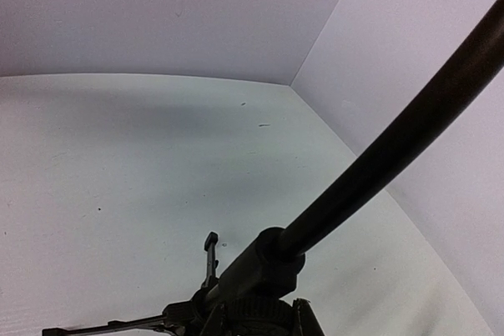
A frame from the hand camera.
What offset, measured in the gripper's frame, separates the fingertips from the knurled collar at pixel (260, 316), in millimetres? Just the number. Positive means right and down and forward.
=> (0, -11, -8)
On which side, left or right, of the fingers is the tripod legs at pixel (100, 330)?
=> left
What's the vertical misalignment between the gripper heading and the tripod legs at pixel (100, 330), seen in the wrist cam, in millimetres? Just the number. Count down as positive.
=> 101
How far ahead, along the approach direction, is the tripod legs at pixel (100, 330) from the gripper fingers, in millimetres? Just the number.
=> 42
